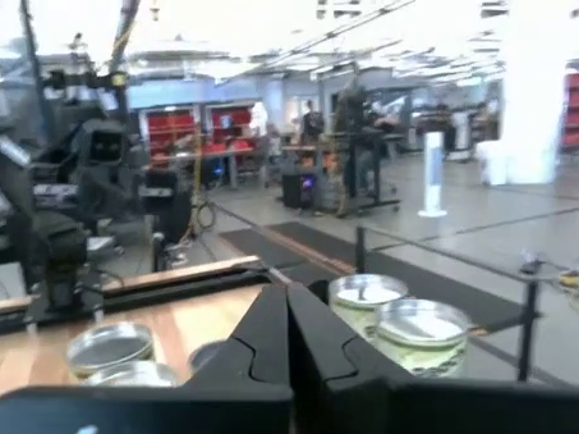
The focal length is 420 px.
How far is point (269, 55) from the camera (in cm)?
512.1
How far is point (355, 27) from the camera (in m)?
5.035
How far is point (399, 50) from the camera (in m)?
5.093
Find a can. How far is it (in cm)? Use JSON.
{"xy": [423, 327], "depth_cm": 30.7}
